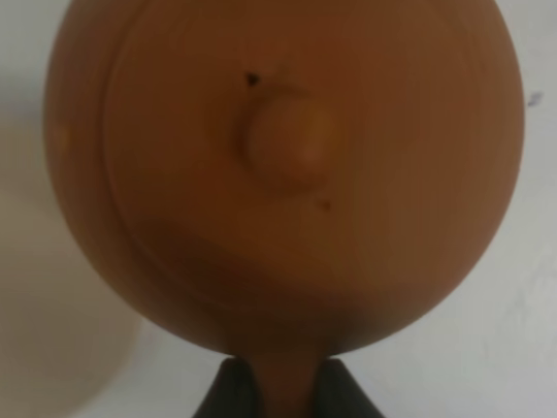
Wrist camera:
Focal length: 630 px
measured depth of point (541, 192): 24.0cm
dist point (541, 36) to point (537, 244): 7.7cm
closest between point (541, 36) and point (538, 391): Point (541, 36)
